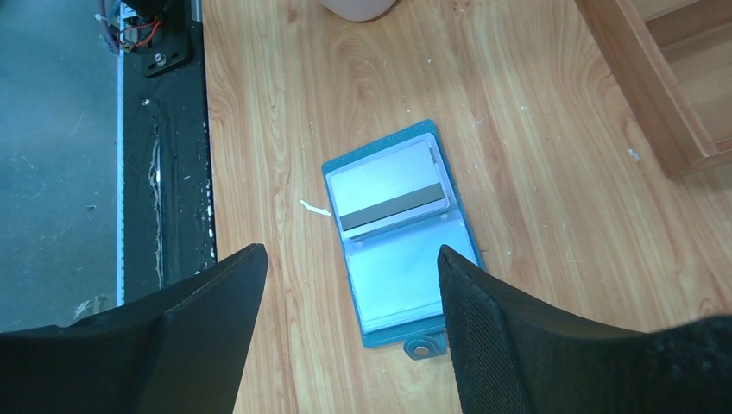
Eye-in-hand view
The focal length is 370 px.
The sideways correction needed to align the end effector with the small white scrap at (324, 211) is 3 cm left.
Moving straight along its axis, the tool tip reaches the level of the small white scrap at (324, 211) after 12 cm.
